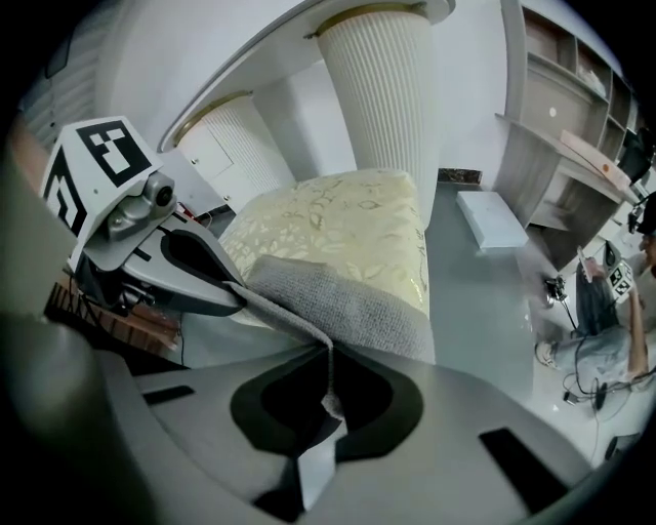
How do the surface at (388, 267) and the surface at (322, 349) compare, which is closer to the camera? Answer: the surface at (322, 349)
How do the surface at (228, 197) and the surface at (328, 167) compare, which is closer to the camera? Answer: the surface at (228, 197)
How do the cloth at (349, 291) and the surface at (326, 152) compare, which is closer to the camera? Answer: the cloth at (349, 291)
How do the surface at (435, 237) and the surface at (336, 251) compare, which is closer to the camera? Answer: the surface at (336, 251)
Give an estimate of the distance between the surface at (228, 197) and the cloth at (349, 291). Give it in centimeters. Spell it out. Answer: eighty-one centimetres
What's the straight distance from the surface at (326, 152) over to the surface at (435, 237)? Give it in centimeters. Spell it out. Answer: seventy-seven centimetres
